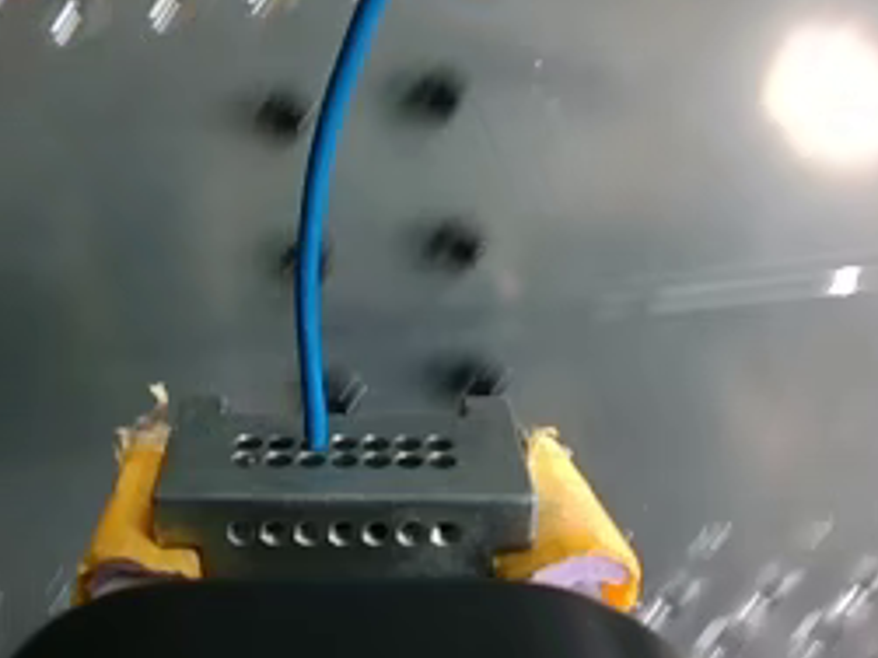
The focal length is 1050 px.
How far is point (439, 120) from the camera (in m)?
0.20
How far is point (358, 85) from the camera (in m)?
0.21
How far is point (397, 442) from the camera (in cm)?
12.3
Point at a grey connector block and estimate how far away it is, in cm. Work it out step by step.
Location: (397, 505)
Opposite edges: (159, 488), (529, 488)
Apparent size = 529 - 159 = 370 px
True size ≈ 4.1 cm
Distance = focal length × true size / apparent size = 1050 × 4.1 / 370 = 11.6 cm
